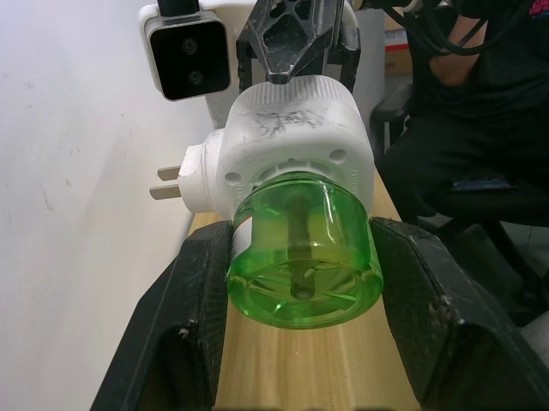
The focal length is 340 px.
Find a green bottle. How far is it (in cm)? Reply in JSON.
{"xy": [304, 258], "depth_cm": 7.5}
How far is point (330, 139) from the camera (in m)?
0.095
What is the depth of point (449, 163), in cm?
89.8
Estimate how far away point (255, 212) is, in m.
0.088
